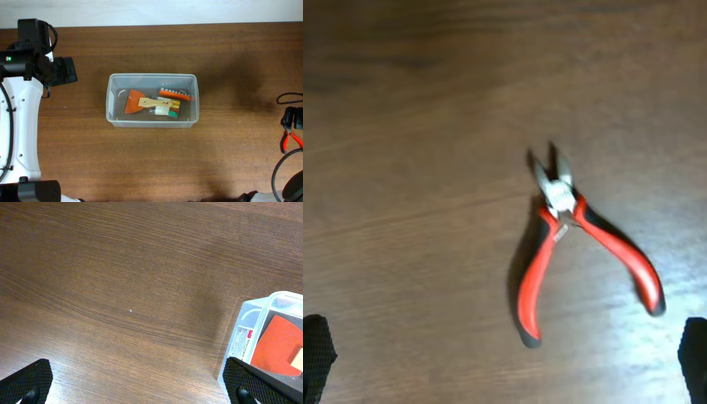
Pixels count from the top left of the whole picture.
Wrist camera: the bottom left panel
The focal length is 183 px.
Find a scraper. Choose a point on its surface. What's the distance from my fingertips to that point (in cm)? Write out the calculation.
Where the fingertips would meet: at (137, 367), depth ≈ 9.5 cm
Scraper: at (279, 342), depth ≈ 30.6 cm
Ahead = object depth - fingertip depth = 30.6 - 9.5 = 21.1 cm
Right of the fingertips ≈ 23.9 cm
Down from the fingertips ≈ 3.3 cm
Distance = √(ahead² + right² + down²) = √(21.1² + 23.9² + 3.3²) = 32.1 cm
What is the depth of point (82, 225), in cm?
36.9
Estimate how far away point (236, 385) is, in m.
0.084
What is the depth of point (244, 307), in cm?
32.1
